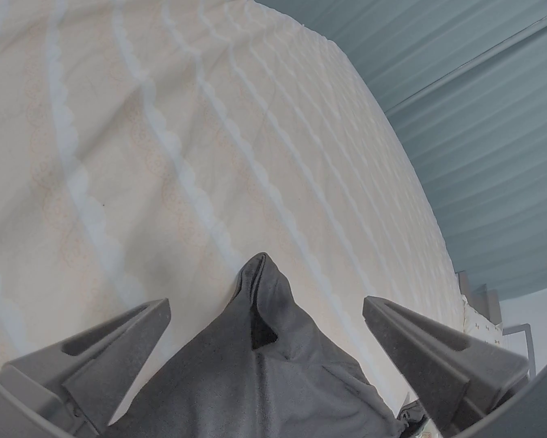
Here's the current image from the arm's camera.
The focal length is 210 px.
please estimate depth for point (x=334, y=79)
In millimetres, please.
Its depth is about 525 mm.

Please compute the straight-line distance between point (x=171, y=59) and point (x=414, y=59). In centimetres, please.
Around 136.4 cm, point to point.

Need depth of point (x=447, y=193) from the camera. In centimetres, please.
110.5 cm, roughly.

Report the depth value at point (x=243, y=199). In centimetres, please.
Close to 19.2 cm.

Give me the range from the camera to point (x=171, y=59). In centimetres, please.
About 17.5 cm.

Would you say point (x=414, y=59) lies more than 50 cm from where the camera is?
yes

